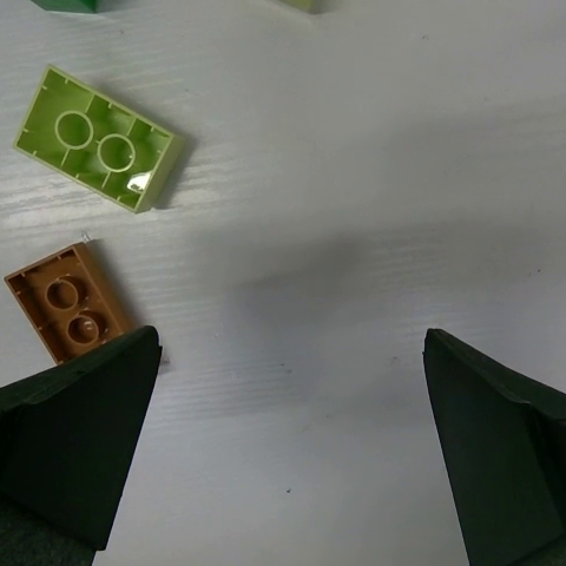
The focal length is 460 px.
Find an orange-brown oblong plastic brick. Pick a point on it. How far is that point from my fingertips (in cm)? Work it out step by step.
Where the fingertips would meet: pixel (289, 339), depth ≈ 14.9 cm
Orange-brown oblong plastic brick: pixel (70, 303), depth ≈ 18.6 cm
Ahead = object depth − fingertip depth = 18.6 − 14.9 = 3.7 cm
Right of the fingertips ≈ -9.0 cm
Down from the fingertips ≈ -0.9 cm
Distance = √(ahead² + right² + down²) = √(3.7² + (-9.0)² + (-0.9)²) = 9.8 cm
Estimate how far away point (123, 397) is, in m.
0.122
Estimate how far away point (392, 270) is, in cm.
19.7
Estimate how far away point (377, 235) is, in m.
0.194
